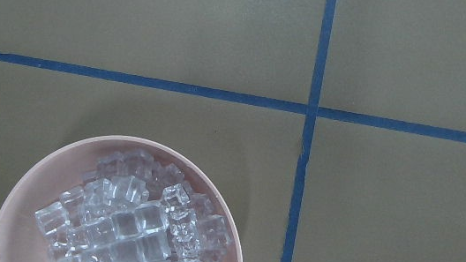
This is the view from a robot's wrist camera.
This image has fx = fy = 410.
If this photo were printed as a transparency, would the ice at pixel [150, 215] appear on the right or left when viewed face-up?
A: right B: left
B

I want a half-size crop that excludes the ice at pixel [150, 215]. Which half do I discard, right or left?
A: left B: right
A

